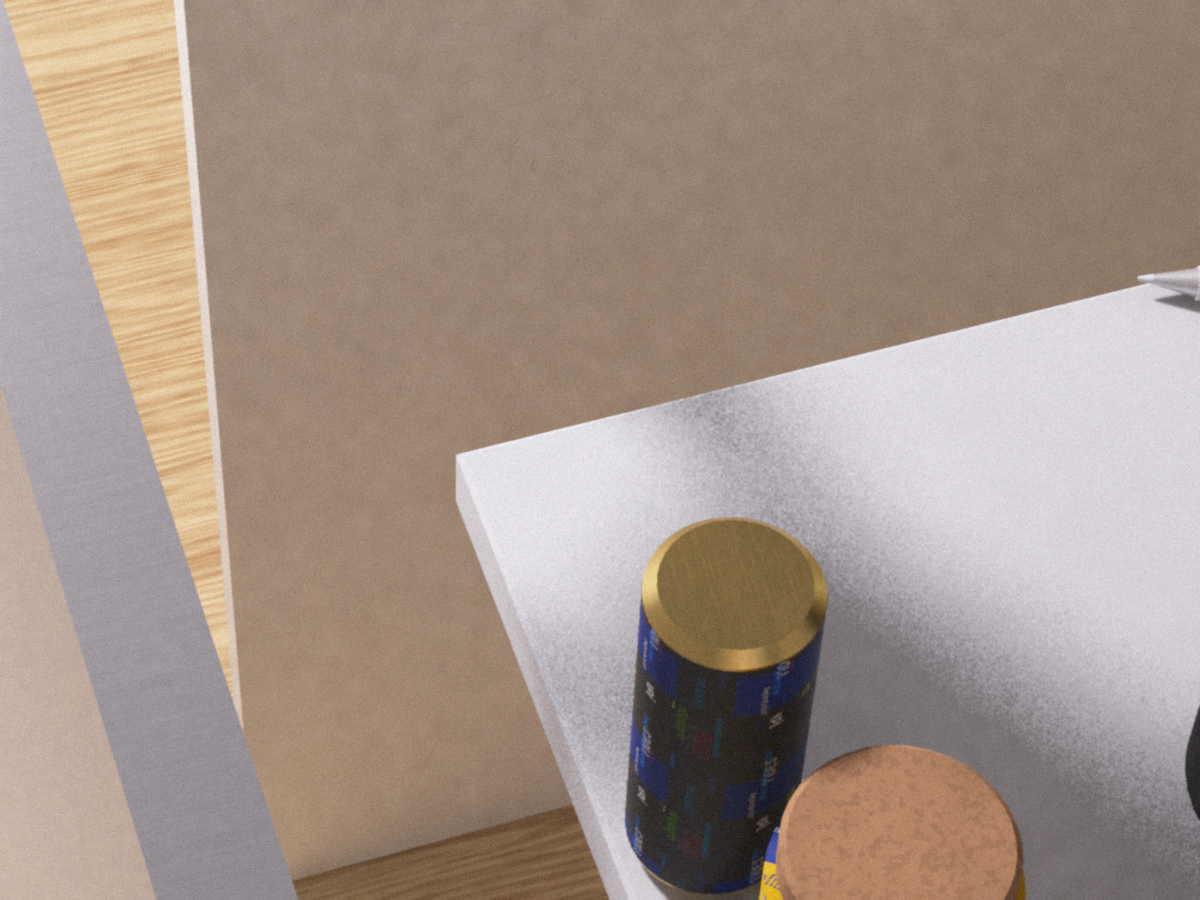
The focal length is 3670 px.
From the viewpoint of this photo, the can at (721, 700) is 1.043 meters away.
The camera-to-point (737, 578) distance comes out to 1.044 meters.
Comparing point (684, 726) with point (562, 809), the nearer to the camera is point (684, 726).
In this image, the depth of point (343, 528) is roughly 1.866 meters.
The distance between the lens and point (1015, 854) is 1.016 meters.
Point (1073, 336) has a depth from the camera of 1.274 meters.
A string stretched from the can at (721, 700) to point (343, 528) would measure 0.840 meters.
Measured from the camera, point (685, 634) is 1.032 meters away.
